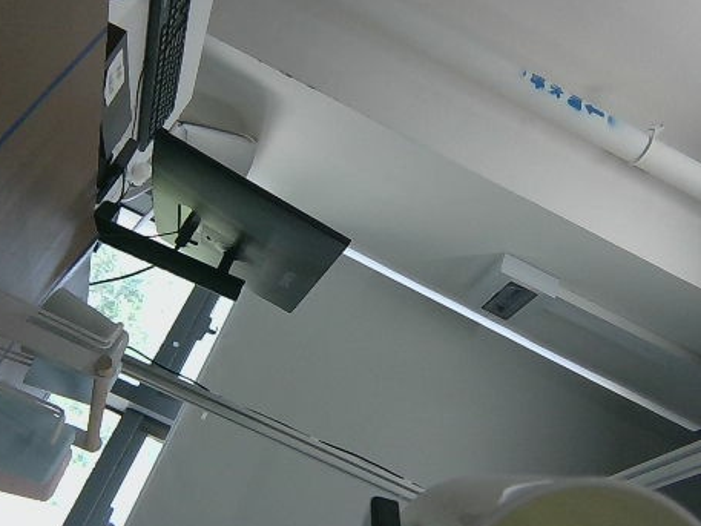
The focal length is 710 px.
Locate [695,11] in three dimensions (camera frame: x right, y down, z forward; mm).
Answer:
(1192, -869, 2475)

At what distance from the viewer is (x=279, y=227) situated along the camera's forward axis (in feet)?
3.507

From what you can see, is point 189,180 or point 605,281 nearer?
point 189,180

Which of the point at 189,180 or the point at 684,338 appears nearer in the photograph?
the point at 189,180

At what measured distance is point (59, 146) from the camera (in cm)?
76.0

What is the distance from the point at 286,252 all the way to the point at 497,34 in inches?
77.37

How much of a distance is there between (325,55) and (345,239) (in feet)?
5.117

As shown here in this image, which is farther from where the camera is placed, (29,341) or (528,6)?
(528,6)

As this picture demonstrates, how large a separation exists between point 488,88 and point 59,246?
1.956 m

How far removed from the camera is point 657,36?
2.588 metres

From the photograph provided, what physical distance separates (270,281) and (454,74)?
153.1 cm

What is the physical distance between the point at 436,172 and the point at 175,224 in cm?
137.7

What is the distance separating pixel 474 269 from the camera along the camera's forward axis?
2.836 meters

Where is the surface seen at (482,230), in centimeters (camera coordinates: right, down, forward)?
(48.9, -11.9, 265.1)

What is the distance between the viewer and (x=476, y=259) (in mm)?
2789

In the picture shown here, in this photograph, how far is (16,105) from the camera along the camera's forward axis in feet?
2.028

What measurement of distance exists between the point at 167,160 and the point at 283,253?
0.770ft

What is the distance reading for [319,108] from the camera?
7.966ft

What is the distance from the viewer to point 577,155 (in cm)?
258.3

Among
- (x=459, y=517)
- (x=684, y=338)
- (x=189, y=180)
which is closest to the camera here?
(x=459, y=517)

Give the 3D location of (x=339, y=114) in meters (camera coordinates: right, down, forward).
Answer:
(-0.036, -0.503, 2.418)

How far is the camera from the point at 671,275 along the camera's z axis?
251.6 centimetres

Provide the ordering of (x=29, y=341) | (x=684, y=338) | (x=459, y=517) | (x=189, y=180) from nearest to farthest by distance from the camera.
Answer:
(x=459, y=517) < (x=29, y=341) < (x=189, y=180) < (x=684, y=338)
